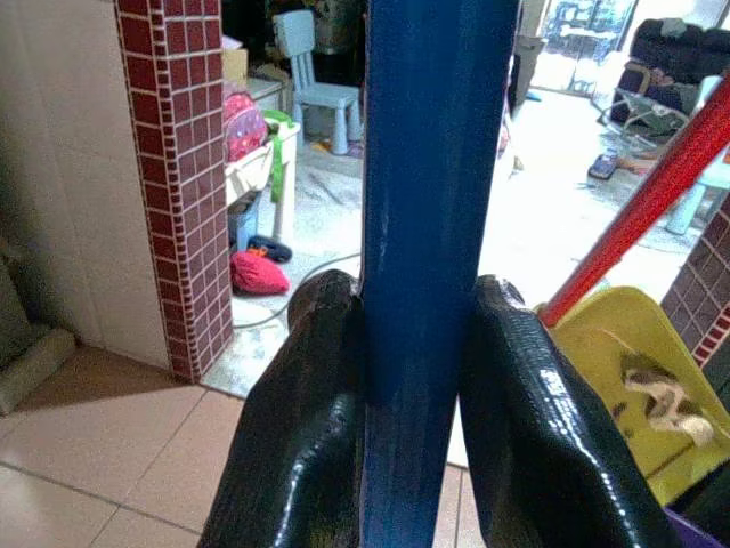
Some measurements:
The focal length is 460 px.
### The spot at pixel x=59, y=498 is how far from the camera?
Looks like 82.4 cm.

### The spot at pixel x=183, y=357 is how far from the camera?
Looks like 100.1 cm.

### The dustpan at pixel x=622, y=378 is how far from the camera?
Looks like 57.0 cm.

